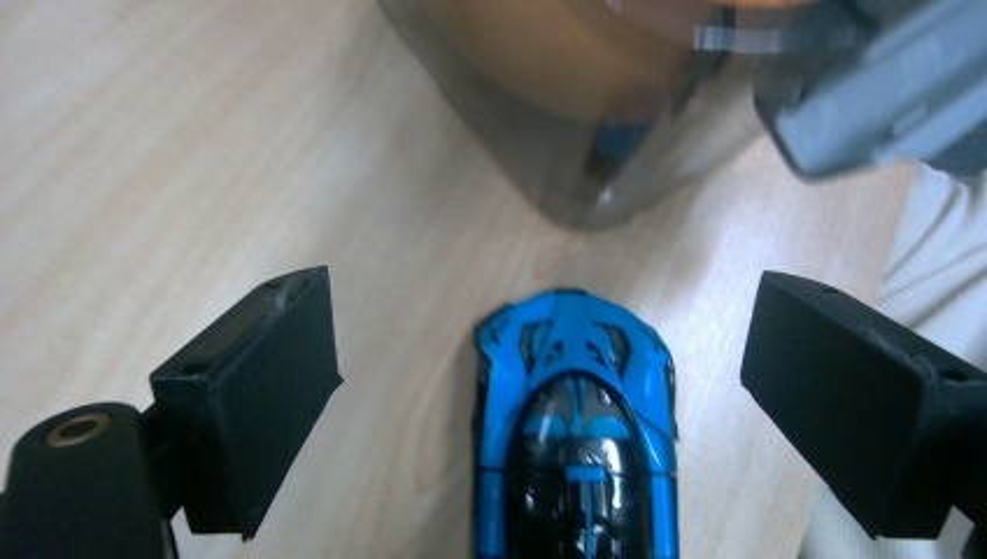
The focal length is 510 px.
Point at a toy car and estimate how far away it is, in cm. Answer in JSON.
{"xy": [573, 420], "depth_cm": 15.9}
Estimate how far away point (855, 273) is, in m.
0.207
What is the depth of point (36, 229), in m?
0.199
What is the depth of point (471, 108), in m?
0.224
